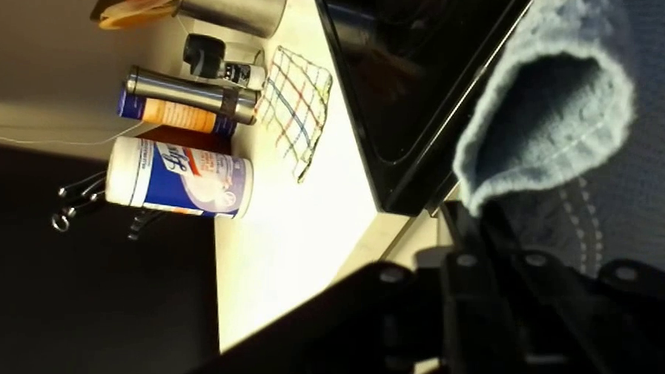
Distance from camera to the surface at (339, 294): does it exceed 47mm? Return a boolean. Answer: true
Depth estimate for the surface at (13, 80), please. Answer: 1030mm
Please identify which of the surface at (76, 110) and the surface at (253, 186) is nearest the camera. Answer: the surface at (253, 186)
